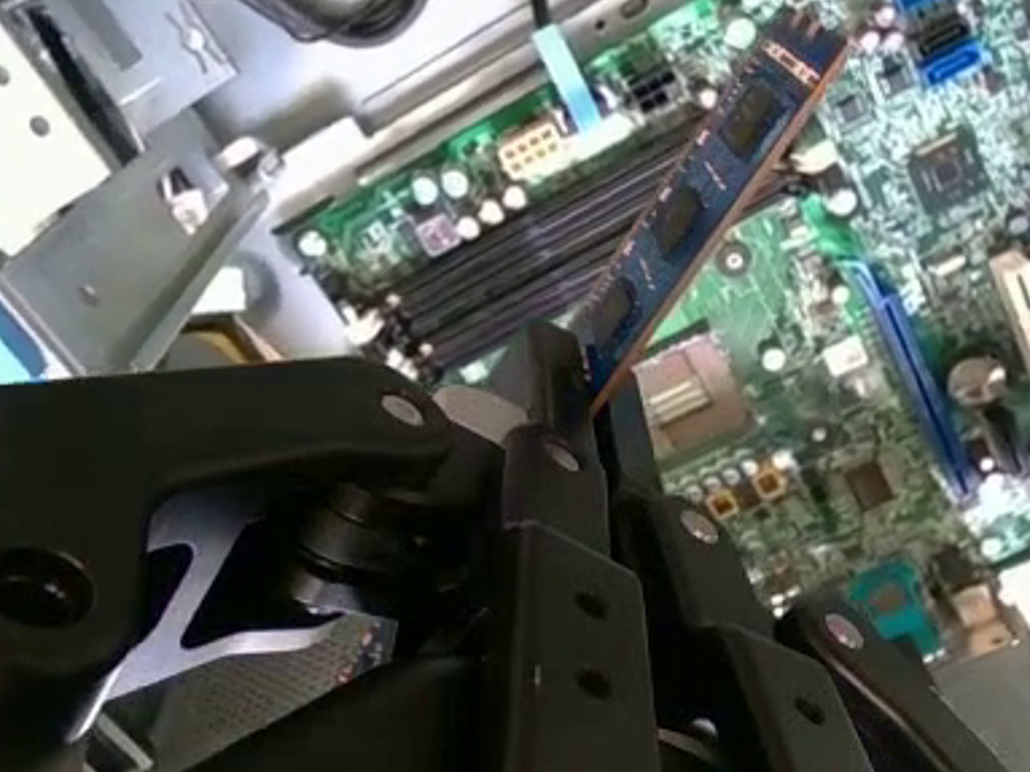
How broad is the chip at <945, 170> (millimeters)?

about 21 mm

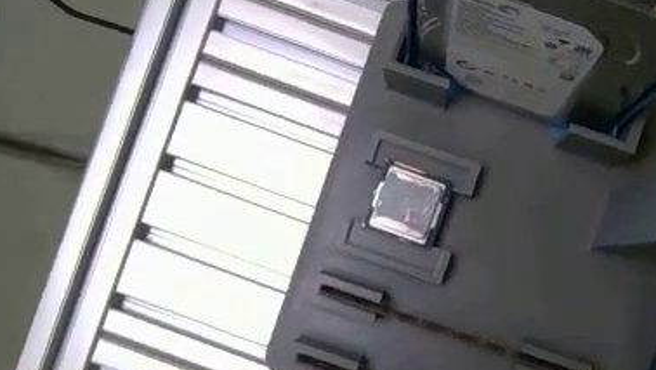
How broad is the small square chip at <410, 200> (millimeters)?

about 35 mm

